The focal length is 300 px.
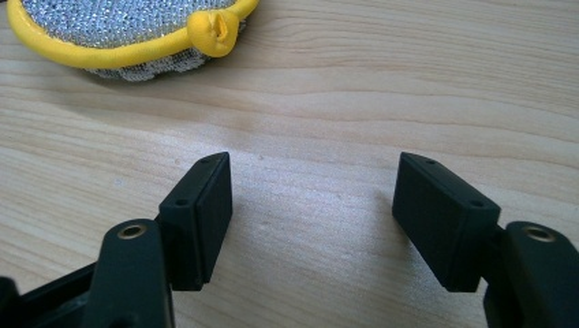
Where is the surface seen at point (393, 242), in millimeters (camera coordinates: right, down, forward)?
(36, 27, 101)

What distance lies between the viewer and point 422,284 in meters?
0.094

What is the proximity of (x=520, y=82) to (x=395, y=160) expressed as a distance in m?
0.079

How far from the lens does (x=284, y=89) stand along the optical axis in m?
0.135

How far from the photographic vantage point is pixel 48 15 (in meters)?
0.116

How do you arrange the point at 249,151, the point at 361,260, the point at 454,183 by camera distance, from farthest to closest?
the point at 249,151 > the point at 361,260 > the point at 454,183

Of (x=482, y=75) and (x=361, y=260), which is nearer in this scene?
(x=361, y=260)

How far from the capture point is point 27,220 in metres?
0.105

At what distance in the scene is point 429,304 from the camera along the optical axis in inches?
3.60

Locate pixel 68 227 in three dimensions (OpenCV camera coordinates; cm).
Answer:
(-7.7, 2.2, 10.4)

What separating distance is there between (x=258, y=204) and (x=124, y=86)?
8.6cm

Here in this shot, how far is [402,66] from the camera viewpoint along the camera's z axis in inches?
5.61

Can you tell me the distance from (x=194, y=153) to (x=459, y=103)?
11.7 centimetres

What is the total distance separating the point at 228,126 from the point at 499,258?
0.100 metres

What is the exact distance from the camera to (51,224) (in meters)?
0.104

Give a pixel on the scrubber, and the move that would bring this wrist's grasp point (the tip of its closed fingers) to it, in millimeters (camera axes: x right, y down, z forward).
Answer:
(115, 26), offset (-75, -61, -1)

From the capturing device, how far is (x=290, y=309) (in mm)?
91

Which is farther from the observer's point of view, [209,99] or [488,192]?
[209,99]
